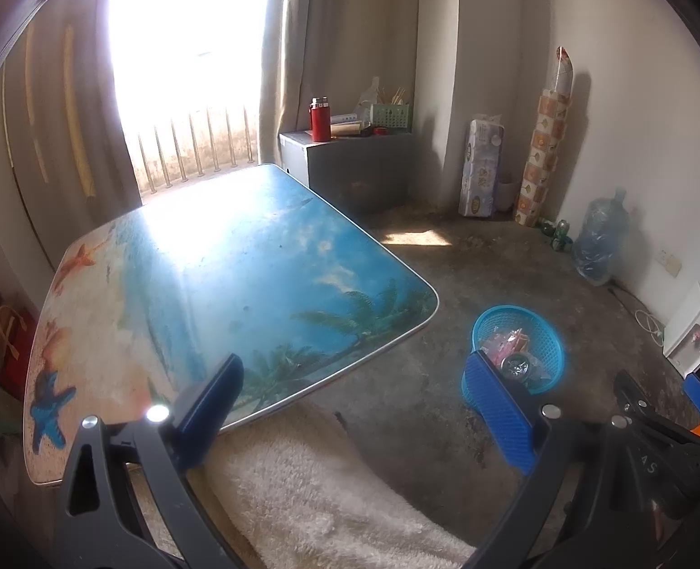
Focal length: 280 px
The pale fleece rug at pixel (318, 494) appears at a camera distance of 16.6 cm.
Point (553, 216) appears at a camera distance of 127.4 cm.
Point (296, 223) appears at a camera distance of 41.4 cm.
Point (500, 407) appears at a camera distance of 7.7 cm.
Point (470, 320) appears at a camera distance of 85.2 cm.
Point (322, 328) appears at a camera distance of 27.1 cm.
